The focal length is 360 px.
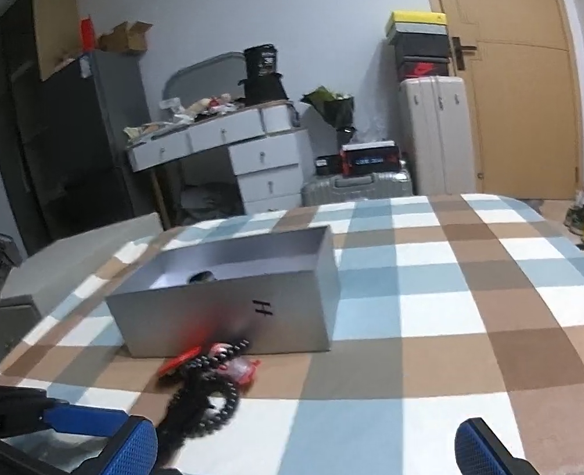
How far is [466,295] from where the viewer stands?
0.28m

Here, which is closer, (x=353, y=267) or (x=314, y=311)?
(x=314, y=311)

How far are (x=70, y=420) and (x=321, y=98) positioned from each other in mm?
1847

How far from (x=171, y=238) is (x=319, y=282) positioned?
19.29 inches

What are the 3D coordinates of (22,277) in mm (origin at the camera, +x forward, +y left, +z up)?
(568, 540, -46)

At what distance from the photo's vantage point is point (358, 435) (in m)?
0.17

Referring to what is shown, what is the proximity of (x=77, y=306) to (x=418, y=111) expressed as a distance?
149.6 cm

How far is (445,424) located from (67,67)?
2439 millimetres

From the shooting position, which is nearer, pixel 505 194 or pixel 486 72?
pixel 486 72

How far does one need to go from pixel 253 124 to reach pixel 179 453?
5.467ft

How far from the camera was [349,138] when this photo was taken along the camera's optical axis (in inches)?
75.18

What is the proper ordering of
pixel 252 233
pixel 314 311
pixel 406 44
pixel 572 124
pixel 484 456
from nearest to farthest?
pixel 484 456 < pixel 314 311 < pixel 252 233 < pixel 406 44 < pixel 572 124

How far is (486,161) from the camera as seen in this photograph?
194.0 cm

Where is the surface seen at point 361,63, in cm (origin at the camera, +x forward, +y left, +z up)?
(190.8, -38.1, 104.4)

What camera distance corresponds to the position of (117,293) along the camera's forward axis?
0.28 metres

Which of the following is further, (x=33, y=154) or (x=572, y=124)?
(x=33, y=154)

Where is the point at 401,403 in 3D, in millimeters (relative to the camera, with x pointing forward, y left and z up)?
(180, -62, -92)

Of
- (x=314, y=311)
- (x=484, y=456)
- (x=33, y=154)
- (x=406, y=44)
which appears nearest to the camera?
(x=484, y=456)

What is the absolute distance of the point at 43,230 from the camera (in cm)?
224.2

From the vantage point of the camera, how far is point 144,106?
2.19 m

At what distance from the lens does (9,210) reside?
225.6cm

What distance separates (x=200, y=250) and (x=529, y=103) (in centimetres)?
223.5

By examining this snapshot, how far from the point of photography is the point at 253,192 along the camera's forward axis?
1833 millimetres
